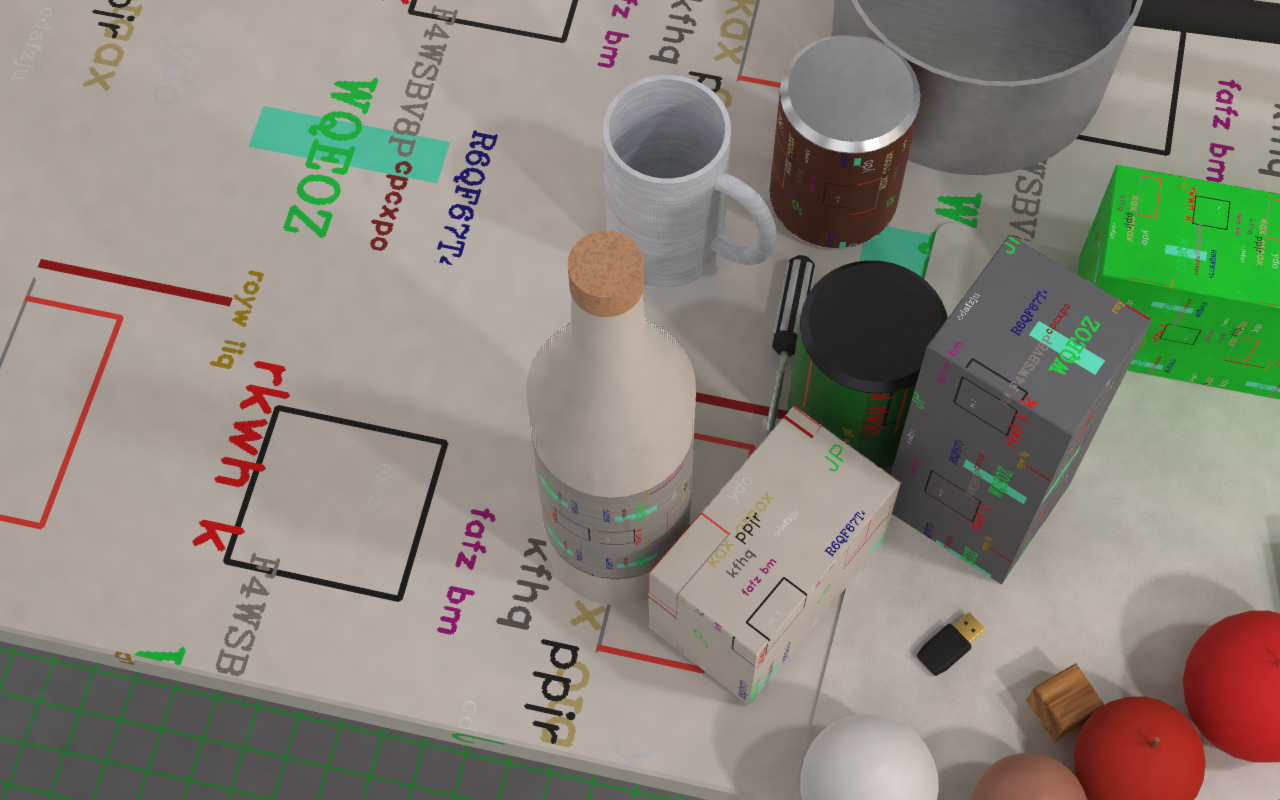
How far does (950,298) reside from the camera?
110.9 centimetres

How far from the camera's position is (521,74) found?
1177mm

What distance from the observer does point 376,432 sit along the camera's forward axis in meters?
1.079

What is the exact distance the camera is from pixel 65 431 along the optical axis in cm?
108.0

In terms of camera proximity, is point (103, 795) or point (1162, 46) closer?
point (1162, 46)

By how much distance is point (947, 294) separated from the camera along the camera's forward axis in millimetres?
1110

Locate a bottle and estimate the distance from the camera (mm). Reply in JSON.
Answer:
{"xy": [611, 429], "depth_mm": 853}

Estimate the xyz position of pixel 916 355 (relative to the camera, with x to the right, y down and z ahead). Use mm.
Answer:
(136, -22, 972)

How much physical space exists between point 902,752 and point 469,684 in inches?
9.00

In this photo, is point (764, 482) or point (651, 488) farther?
point (764, 482)

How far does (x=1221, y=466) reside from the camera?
1.065m

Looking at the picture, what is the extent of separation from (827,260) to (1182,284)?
0.684ft

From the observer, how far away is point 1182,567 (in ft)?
3.415

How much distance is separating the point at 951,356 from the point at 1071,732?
0.239 metres

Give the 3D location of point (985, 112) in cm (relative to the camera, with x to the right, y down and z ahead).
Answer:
(18.9, -15.8, 108.3)

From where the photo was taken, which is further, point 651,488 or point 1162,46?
point 1162,46

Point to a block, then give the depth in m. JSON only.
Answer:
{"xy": [1064, 702], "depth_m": 0.984}

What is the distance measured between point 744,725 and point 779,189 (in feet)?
0.984

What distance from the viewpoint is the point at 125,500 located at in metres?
1.063
